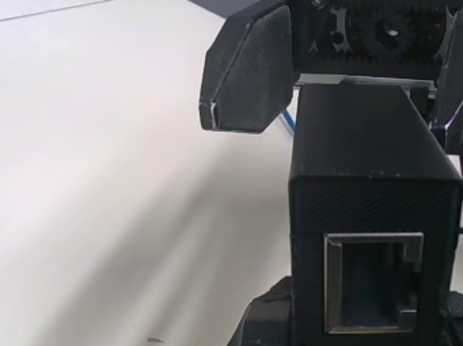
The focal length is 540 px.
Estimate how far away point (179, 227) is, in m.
0.275
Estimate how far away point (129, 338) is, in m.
0.208
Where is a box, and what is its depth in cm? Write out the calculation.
Pixel: (375, 281)
Edges: (293, 297), (446, 297)
Apparent span = 446 - 293 = 153 px
True span: about 2.0 cm
Depth = focal length * true span / apparent span = 540 * 2.0 / 153 = 7.1 cm
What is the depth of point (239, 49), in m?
0.117
